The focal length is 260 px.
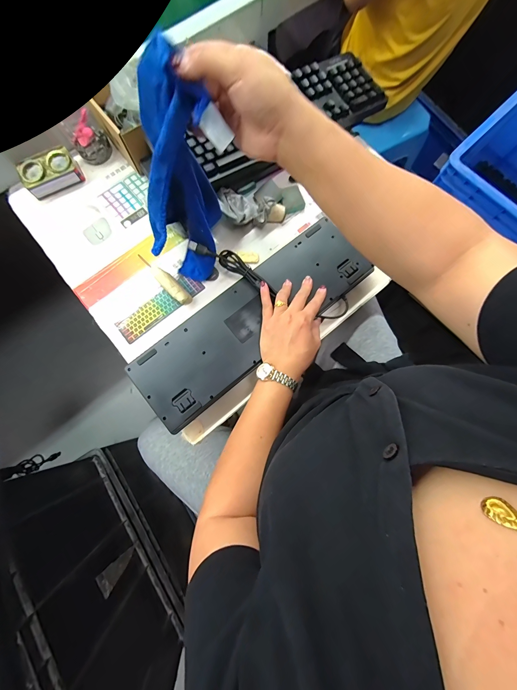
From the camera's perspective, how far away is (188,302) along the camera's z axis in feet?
1.526

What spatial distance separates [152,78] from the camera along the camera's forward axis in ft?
0.813

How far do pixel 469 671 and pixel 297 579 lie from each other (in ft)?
0.254

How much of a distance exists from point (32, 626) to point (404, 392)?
59.5 centimetres

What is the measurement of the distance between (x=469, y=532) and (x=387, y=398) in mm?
96

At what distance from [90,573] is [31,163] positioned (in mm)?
798

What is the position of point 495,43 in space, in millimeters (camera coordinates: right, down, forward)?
(553, -705, 609)

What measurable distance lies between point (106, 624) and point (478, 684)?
66.6cm

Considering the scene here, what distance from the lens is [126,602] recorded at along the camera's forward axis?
559 millimetres

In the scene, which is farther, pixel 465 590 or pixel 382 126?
pixel 382 126

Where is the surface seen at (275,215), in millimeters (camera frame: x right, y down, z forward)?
(32, -240, 486)

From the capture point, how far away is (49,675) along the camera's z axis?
0.361m

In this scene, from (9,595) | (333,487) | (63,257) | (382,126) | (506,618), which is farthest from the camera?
(382,126)

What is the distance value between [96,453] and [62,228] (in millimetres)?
579

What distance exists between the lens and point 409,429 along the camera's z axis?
0.183m

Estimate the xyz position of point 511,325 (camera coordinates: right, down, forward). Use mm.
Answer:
(212, -16, 218)

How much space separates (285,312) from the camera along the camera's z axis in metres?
0.391

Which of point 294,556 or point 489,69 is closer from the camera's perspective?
point 294,556

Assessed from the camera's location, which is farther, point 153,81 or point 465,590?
point 153,81

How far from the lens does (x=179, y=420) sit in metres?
0.396

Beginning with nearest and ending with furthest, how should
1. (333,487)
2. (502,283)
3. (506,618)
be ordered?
(506,618) < (333,487) < (502,283)

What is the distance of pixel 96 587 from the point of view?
517mm

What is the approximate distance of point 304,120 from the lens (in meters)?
0.241
